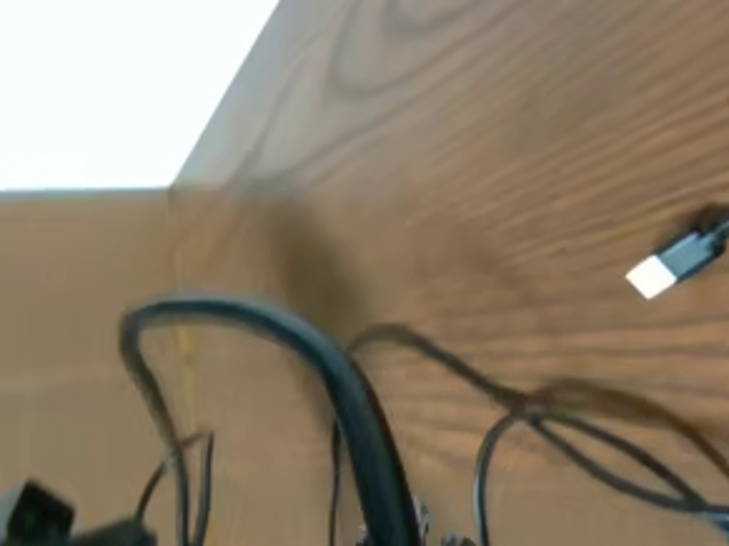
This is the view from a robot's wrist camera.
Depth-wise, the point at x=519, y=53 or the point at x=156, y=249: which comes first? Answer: the point at x=519, y=53
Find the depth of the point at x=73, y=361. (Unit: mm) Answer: about 928mm
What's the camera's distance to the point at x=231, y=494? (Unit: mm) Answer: about 848mm
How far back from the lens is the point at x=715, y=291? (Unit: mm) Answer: about 262mm
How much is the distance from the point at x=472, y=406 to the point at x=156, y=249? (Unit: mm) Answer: about 669mm
